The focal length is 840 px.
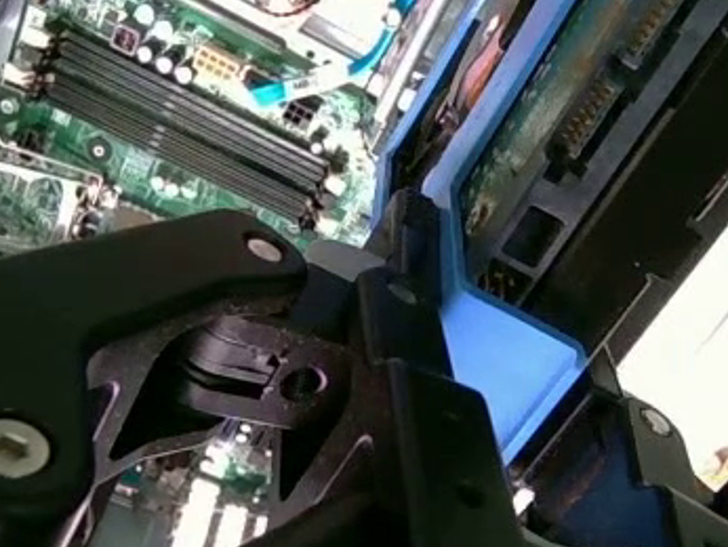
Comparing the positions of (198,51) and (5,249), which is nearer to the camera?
(198,51)

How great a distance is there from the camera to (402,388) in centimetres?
9.1

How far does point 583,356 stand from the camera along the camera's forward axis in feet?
0.435

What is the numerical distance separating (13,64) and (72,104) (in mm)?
29

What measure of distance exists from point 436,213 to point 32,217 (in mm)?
325

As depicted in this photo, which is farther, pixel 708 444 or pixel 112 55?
pixel 708 444

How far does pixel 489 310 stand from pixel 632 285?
0.027 m

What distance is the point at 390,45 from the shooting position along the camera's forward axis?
321 mm

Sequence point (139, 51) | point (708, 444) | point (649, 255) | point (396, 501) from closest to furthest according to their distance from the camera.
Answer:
1. point (396, 501)
2. point (649, 255)
3. point (139, 51)
4. point (708, 444)

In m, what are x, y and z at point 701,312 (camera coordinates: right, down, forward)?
(0.187, 0.021, 0.449)

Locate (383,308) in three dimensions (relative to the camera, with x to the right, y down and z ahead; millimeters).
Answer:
(3, 5, 113)

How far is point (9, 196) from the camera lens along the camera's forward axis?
0.424 m

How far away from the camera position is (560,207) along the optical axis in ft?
0.452

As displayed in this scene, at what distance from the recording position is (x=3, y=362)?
7.5 centimetres

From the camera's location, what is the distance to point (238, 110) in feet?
1.288

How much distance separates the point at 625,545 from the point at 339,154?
317 millimetres

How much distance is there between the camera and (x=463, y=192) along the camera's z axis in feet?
0.527
